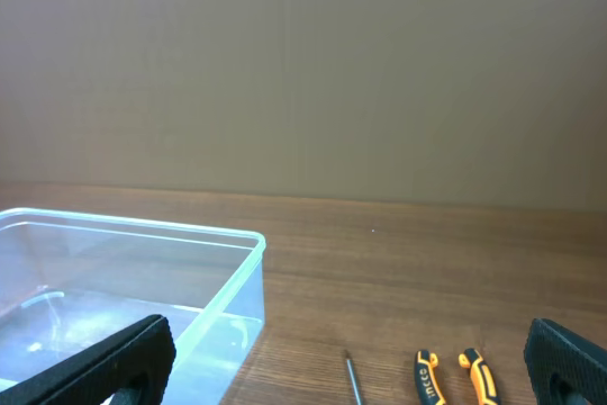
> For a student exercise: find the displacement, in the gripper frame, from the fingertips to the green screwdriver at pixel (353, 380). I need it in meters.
right 0.001 metres; down 0.195 metres; forward 0.145 metres
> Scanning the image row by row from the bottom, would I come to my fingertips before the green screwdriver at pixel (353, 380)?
no
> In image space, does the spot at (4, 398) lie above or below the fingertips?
below
